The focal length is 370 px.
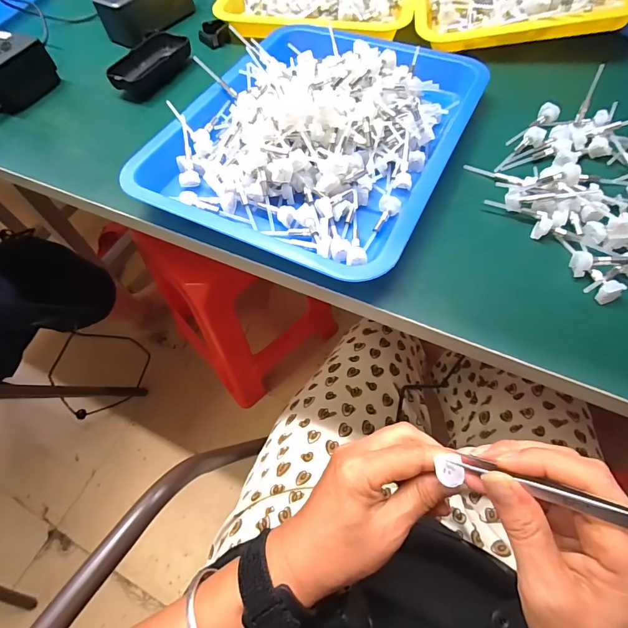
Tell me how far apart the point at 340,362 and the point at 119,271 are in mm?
978

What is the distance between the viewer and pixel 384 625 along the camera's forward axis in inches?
10.32

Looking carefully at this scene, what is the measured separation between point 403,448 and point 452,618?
15.2 cm

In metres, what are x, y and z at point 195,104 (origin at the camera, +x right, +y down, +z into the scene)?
(-0.121, -0.214, 0.380)

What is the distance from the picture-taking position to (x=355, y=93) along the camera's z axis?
0.363 meters

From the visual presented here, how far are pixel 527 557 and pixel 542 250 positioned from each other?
0.768 feet

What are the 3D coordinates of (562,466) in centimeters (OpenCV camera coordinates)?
(12.4, 7.6, 18.6)

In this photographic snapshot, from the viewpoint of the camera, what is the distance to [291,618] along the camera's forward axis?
22.1 cm

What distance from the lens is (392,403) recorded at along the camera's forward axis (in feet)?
1.594

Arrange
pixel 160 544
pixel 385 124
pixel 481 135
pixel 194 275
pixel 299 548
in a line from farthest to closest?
pixel 160 544 → pixel 194 275 → pixel 481 135 → pixel 385 124 → pixel 299 548

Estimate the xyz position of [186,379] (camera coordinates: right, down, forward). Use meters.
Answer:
(-0.367, 0.189, 1.072)

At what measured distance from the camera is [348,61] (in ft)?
1.177

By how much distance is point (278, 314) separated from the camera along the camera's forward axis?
933 mm

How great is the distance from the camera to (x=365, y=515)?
0.225 meters

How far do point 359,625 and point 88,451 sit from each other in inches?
39.42

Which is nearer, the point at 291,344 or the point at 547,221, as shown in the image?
the point at 547,221

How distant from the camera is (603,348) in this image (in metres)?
0.276

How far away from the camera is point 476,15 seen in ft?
1.514

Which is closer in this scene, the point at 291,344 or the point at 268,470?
the point at 268,470

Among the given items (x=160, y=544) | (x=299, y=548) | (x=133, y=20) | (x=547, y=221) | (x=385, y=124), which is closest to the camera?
(x=299, y=548)

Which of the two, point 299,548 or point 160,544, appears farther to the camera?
point 160,544

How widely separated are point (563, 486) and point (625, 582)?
42 mm

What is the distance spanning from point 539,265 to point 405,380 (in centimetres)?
26.0
